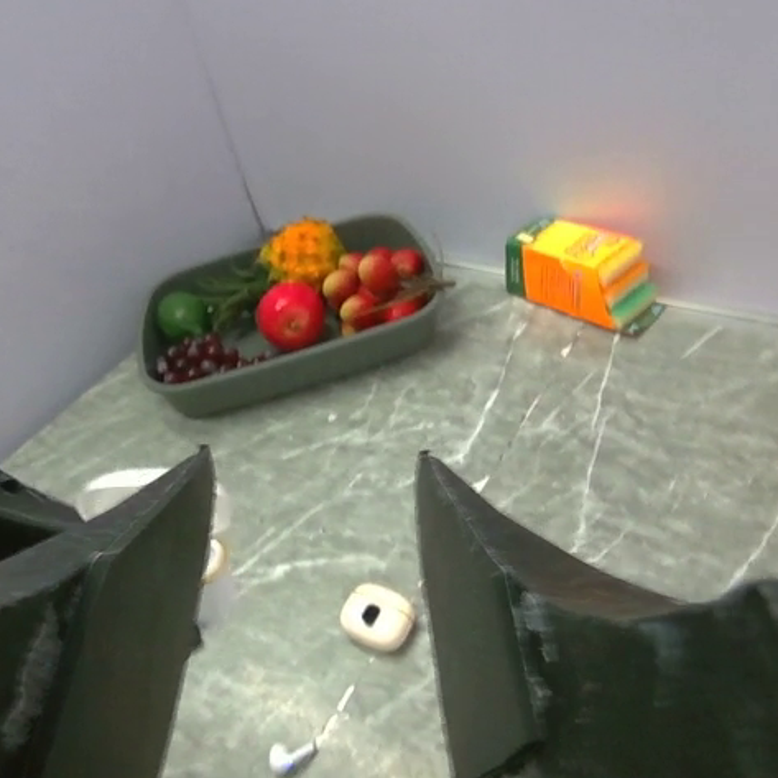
### Would the beige case at column 375, row 615 make it through a 0.02 m-wide passage? True or false?
false

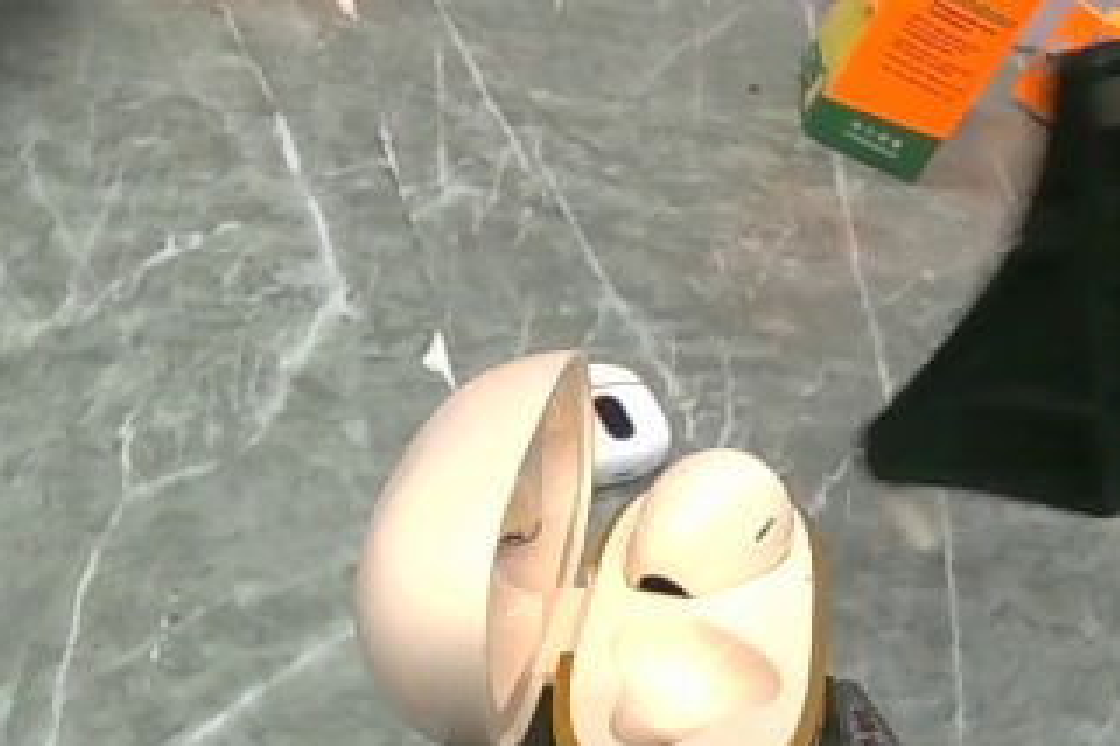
### Would the earbud at column 715, row 523 make it through a 0.028 m-wide passage? True or false?
true

